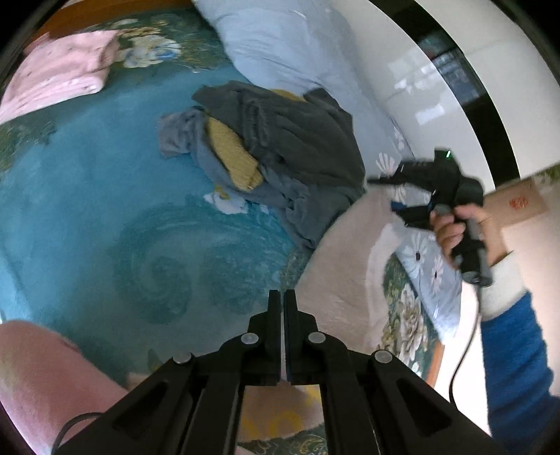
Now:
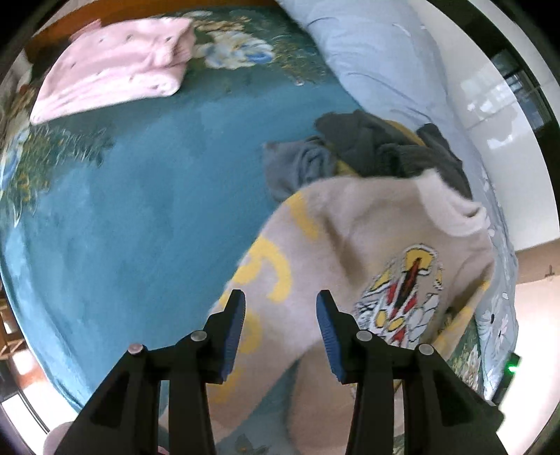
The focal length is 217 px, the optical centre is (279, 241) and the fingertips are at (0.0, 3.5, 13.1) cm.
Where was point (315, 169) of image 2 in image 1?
[190, 125]
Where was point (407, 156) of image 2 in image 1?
[266, 104]
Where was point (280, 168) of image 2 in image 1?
[167, 129]
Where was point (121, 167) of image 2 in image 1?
[62, 145]
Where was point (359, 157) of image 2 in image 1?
[226, 113]
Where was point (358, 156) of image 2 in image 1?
[225, 112]
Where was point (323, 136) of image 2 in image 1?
[201, 104]
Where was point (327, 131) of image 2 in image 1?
[200, 99]
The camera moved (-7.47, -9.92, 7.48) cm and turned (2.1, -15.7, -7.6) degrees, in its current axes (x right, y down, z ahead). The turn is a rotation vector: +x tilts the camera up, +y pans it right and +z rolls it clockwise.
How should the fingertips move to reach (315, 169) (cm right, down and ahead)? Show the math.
In image 1: (190, 125)
Lens distortion: too large to triangulate
Estimated depth ≈ 24.2 cm
Right of the camera ≈ 4.1 cm
Down from the camera ≈ -8.5 cm
From the fingertips = (right, down, depth) - fingertips = (4.1, -8.5, 24.2) - (0.0, 3.5, 13.1) = (4.1, -12.0, 11.1) cm
Between the fingers? no
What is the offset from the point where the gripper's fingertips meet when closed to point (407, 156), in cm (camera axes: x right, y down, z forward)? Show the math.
In image 1: (266, 104)
Lens distortion: too large to triangulate
Estimated depth ≈ 24.6 cm
Right of the camera ≈ 17.7 cm
Down from the camera ≈ -11.8 cm
From the fingertips = (right, down, depth) - fingertips = (17.7, -11.8, 24.6) - (0.0, 3.5, 13.1) = (17.7, -15.3, 11.5) cm
Between the fingers? no
